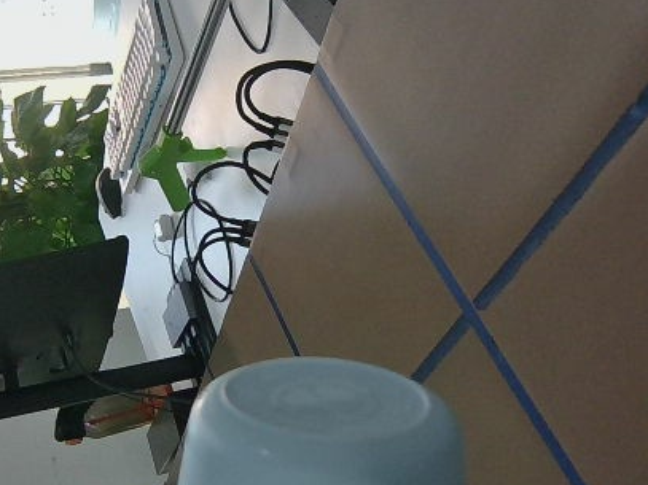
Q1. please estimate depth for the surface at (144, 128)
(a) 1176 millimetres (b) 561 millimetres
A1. a

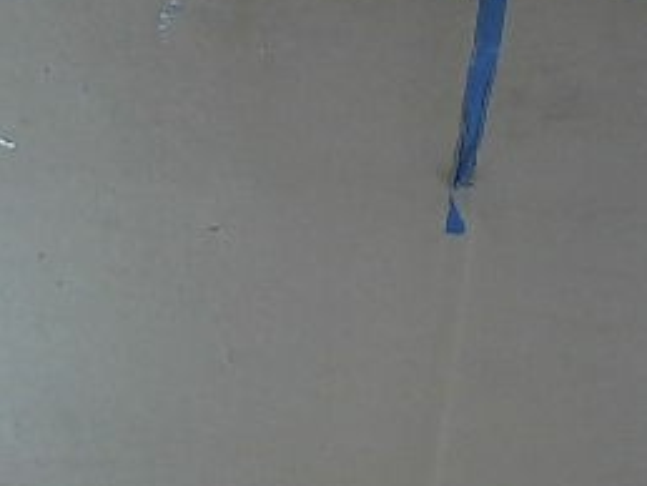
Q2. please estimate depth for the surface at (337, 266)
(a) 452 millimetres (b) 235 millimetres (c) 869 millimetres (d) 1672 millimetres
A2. a

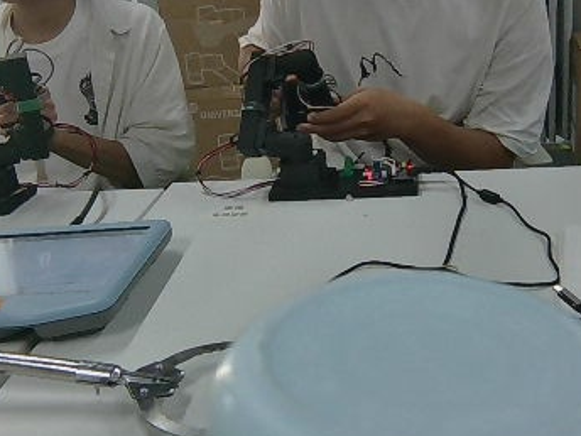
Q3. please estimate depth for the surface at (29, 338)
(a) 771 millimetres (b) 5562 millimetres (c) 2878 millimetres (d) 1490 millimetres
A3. a

